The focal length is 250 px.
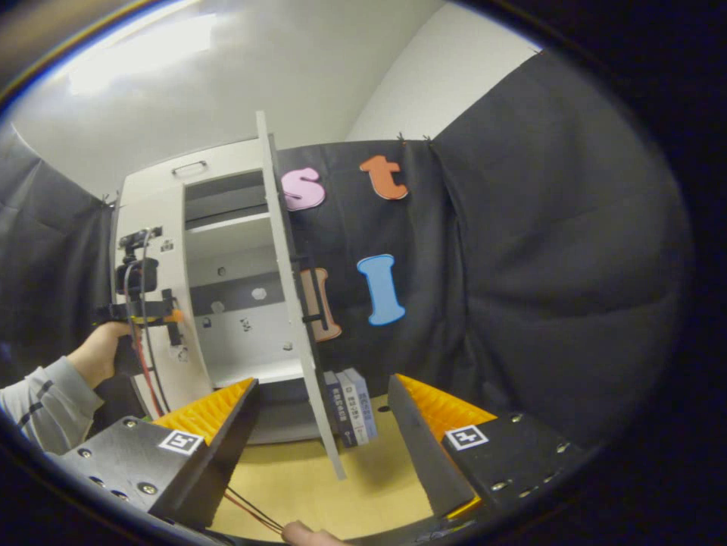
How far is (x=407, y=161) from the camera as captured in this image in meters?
1.11

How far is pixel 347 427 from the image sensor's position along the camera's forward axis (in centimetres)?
59.2

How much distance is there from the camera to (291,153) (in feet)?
3.27

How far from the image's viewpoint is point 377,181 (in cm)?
105.4

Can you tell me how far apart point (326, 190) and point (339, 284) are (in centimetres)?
47.2

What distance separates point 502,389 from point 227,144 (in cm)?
153.2

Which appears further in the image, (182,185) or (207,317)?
(207,317)

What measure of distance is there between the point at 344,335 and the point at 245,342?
383mm

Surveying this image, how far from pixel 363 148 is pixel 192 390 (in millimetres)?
1321

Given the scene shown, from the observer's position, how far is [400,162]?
1.12 meters

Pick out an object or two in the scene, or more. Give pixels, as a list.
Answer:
- striped sleeve (40, 398)

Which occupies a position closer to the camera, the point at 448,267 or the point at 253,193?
the point at 253,193

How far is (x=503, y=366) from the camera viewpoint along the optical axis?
0.87 m

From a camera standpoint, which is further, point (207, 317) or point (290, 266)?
point (207, 317)

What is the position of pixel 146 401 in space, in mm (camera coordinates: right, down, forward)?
(-539, 384, 343)

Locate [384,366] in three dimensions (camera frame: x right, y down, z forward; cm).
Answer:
(10.1, 44.8, 96.4)

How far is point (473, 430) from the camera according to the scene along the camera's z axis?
0.07 meters

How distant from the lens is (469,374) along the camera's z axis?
3.182ft
